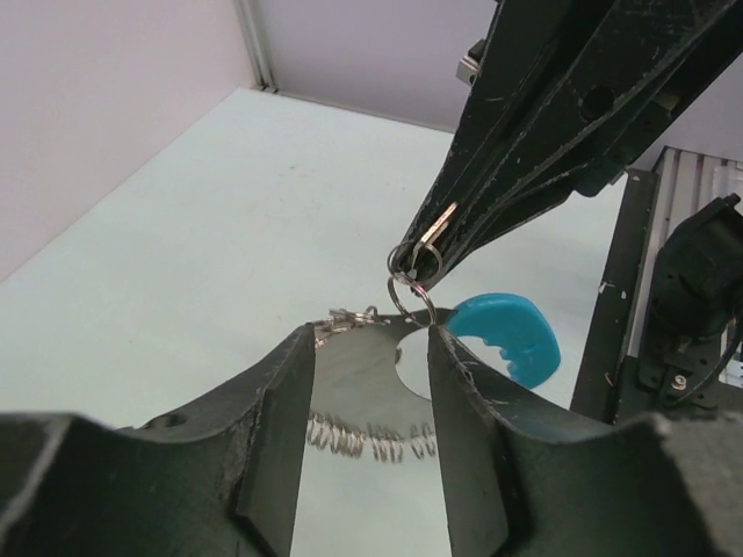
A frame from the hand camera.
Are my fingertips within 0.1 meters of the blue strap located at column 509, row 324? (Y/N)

Y

